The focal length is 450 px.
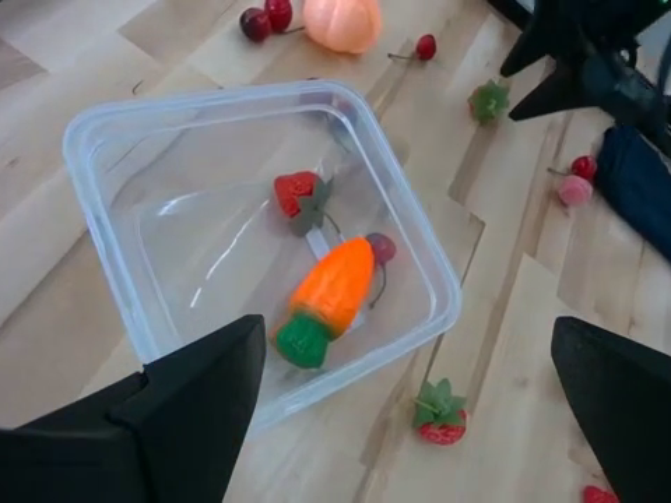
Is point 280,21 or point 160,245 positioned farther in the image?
point 280,21

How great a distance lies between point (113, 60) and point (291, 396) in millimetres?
301

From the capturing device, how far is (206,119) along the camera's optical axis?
300 mm

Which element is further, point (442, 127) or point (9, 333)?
point (442, 127)

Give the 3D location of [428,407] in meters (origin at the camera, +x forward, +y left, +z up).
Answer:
(0.307, -0.065, -0.108)

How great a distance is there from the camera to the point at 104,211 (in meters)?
0.24

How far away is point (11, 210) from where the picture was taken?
30.0cm

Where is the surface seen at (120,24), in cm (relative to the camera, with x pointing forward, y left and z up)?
(38.6, 17.5, 18.7)

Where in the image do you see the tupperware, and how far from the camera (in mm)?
(129,301), 228 mm

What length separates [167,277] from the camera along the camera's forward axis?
307 mm

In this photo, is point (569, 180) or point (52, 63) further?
point (569, 180)

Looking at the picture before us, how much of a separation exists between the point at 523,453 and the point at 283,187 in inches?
11.08

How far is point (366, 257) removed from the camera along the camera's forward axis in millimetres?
328

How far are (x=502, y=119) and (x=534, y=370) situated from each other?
299 mm

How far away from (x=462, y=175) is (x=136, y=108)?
0.31 meters

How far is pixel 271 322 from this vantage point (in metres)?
0.32

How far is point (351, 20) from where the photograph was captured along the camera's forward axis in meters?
0.42

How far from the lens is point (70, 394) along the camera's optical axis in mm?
266
